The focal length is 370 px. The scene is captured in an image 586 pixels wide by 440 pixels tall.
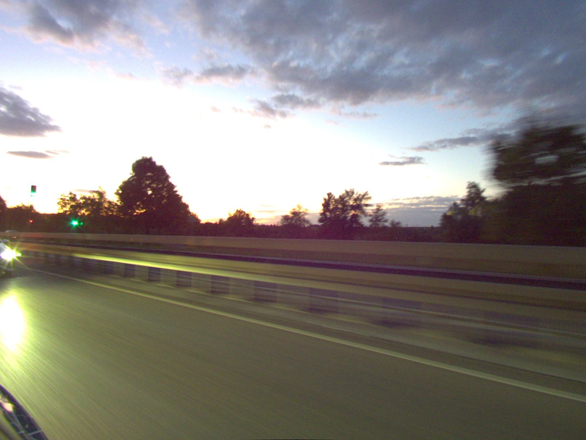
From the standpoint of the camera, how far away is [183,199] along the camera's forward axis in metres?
55.4

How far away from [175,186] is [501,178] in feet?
138

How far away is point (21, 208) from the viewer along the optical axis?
230 ft

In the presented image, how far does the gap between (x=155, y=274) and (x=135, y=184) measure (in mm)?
41549

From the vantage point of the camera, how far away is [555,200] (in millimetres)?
15641

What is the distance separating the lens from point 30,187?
141ft

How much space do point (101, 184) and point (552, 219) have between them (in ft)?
181

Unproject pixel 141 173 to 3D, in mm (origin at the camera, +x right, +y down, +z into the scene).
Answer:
(-20905, -6245, 50343)

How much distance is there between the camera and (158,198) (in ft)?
165

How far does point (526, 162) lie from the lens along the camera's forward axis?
51.4ft

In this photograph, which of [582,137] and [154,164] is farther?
[154,164]

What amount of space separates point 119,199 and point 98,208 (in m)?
6.22

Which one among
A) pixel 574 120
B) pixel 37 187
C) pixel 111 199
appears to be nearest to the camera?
pixel 574 120

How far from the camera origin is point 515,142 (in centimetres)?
1744

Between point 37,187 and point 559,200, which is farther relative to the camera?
point 37,187

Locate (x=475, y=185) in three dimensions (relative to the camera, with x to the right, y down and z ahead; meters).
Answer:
(39.02, -7.14, 77.93)

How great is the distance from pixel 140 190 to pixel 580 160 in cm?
4733

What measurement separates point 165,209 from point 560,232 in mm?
43825

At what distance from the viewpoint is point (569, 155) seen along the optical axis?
47.8ft

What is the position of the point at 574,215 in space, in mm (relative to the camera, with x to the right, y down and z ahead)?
(11953, -190, 15483)

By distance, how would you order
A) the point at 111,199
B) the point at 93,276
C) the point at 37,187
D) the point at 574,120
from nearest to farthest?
1. the point at 93,276
2. the point at 574,120
3. the point at 37,187
4. the point at 111,199

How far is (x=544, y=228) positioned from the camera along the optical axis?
16.6m

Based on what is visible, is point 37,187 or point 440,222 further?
point 440,222
